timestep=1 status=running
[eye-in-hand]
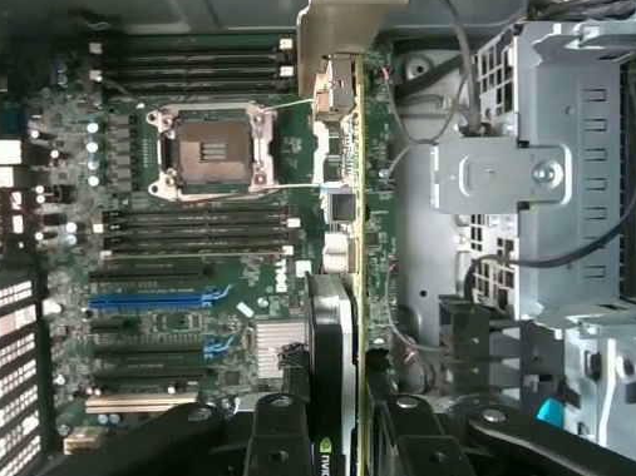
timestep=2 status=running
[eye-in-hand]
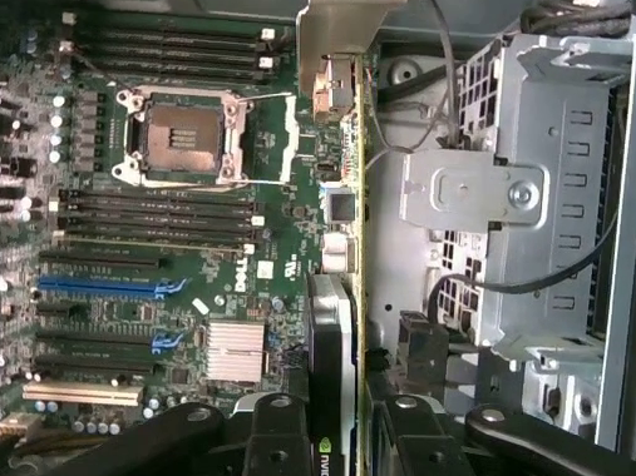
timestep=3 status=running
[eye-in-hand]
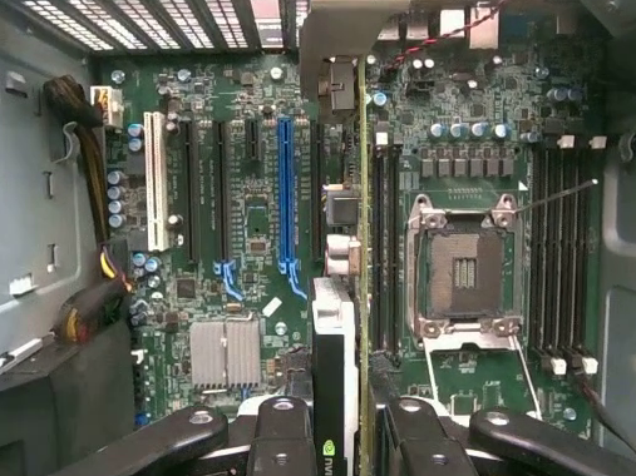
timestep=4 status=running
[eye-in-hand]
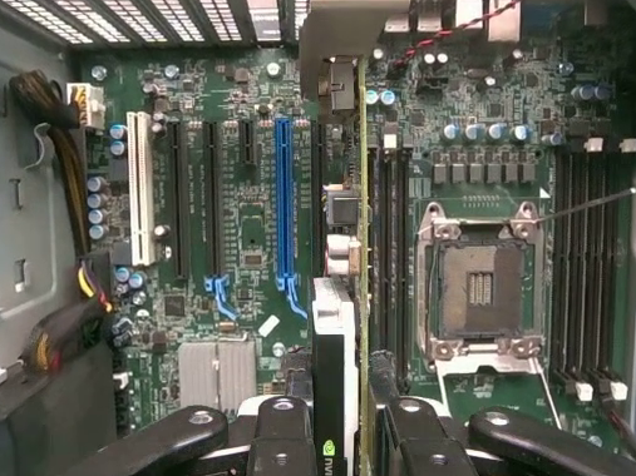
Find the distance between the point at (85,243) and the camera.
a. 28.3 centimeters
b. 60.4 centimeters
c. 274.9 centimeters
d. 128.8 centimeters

a.

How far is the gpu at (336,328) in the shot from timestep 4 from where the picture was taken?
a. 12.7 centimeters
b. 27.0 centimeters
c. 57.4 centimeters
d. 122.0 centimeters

a.

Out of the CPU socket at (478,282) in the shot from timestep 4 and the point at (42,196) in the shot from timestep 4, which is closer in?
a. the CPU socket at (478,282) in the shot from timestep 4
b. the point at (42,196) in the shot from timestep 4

b.

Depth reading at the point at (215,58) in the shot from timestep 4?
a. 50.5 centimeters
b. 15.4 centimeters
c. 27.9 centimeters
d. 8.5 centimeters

c.

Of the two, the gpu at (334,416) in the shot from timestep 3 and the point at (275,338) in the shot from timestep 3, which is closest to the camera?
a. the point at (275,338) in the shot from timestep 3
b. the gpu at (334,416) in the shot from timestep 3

b.

